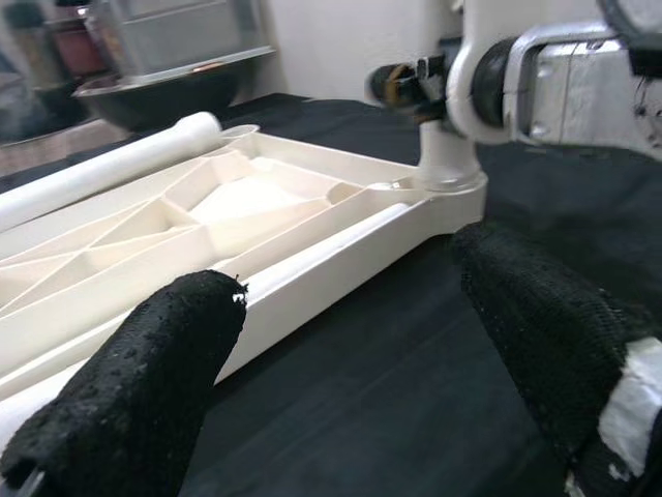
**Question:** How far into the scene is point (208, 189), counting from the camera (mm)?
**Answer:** Its depth is about 455mm.

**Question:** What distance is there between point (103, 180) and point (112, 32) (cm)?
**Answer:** About 49.3cm.

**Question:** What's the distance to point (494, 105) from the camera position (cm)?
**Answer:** 22.0cm.

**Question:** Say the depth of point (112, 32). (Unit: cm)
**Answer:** It's about 77.0cm away.

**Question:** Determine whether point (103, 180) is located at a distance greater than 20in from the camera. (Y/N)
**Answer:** N

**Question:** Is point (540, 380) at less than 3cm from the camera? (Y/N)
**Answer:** N

